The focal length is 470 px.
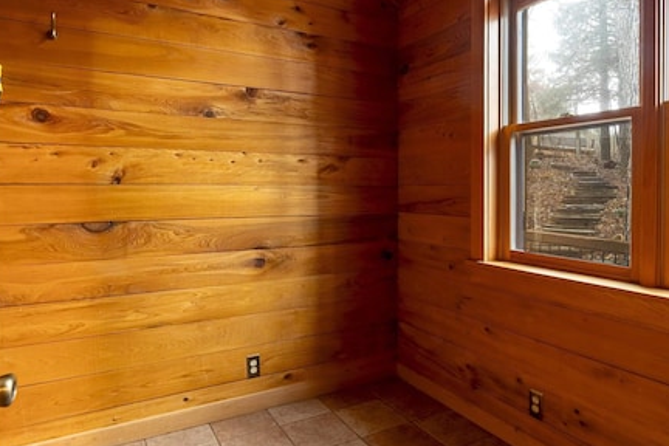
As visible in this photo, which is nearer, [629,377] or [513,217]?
[629,377]

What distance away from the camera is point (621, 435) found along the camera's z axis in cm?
170

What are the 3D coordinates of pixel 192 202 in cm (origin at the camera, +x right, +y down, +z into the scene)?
(-69, -11, 231)

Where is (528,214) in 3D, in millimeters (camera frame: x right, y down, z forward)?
(916, -43, 2151)

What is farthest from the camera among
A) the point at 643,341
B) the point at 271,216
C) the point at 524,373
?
the point at 271,216

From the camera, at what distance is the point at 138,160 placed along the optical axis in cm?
219

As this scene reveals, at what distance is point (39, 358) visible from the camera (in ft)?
6.86

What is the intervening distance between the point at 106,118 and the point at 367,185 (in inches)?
54.7

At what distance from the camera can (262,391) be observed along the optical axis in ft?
8.37

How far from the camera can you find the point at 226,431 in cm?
235

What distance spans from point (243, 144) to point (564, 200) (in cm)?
155

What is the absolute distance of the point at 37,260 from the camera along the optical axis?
2.05 metres

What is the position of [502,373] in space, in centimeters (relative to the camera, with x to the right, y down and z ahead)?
(78, 69, 216)

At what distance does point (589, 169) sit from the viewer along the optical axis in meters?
1.87

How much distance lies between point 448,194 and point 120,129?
1616mm

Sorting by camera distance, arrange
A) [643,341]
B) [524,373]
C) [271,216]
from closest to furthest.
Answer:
[643,341] → [524,373] → [271,216]

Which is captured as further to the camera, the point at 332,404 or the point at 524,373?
the point at 332,404

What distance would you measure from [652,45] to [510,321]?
124 centimetres

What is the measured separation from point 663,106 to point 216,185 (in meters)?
1.93

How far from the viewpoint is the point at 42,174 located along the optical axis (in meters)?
2.02

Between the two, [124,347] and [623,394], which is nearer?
[623,394]

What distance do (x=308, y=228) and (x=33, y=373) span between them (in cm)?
138

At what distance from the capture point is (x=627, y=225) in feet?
5.68
